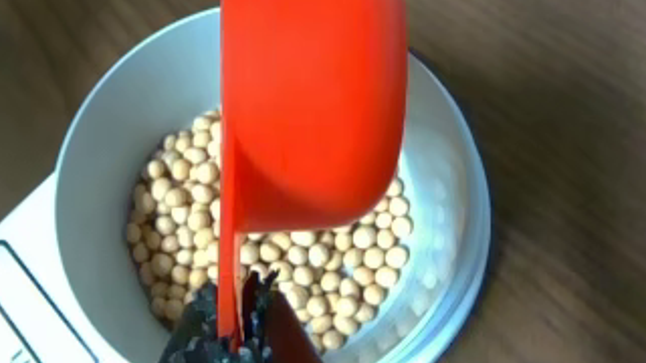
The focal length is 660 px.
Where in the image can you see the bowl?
(99, 150)

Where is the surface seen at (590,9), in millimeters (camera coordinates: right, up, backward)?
(111, 73, -290)

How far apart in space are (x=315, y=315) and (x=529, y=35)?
15.8 centimetres

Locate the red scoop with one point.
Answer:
[309, 59]

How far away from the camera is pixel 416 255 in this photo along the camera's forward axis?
21.2 cm

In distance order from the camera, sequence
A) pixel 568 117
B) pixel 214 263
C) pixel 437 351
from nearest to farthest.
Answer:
pixel 214 263 → pixel 437 351 → pixel 568 117

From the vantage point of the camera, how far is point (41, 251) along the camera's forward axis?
247mm

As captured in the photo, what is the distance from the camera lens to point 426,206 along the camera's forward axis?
0.215 metres

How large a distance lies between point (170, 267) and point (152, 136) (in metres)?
0.045

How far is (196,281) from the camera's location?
0.208 m

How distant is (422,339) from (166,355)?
14.5 cm

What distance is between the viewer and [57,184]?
187 mm

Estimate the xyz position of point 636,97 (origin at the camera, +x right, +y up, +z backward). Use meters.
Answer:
(0.121, 0.034, -0.275)

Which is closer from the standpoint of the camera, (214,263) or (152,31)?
(214,263)

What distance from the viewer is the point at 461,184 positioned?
0.222 m

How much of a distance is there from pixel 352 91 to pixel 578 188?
187 millimetres

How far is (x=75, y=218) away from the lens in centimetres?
19.2

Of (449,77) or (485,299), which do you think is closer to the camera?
(485,299)

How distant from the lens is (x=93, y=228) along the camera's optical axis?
0.655ft
